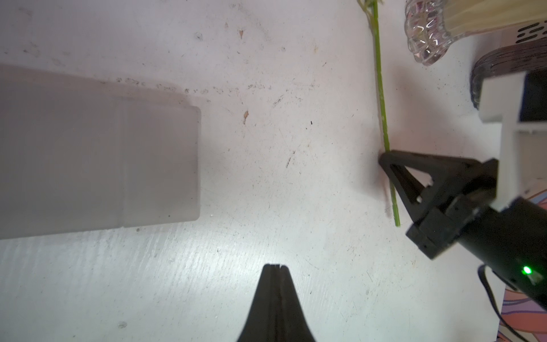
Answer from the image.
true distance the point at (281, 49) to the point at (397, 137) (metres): 0.189
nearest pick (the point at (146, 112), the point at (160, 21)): point at (146, 112)
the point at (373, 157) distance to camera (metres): 0.237
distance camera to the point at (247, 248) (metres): 0.169
